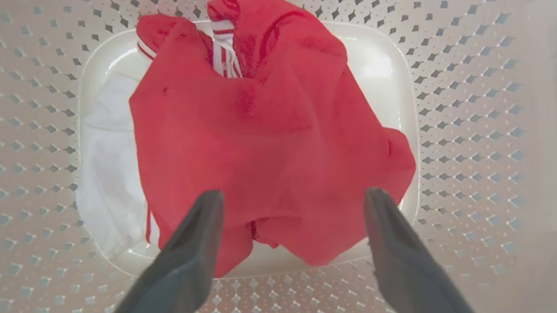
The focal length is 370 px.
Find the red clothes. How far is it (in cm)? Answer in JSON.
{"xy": [266, 136], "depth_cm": 18.9}
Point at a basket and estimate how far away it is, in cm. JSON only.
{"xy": [468, 70], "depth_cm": 23.8}
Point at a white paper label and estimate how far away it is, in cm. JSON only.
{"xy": [104, 167], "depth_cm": 27.9}
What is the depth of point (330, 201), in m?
0.205
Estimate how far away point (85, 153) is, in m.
0.269
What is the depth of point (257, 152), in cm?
18.5
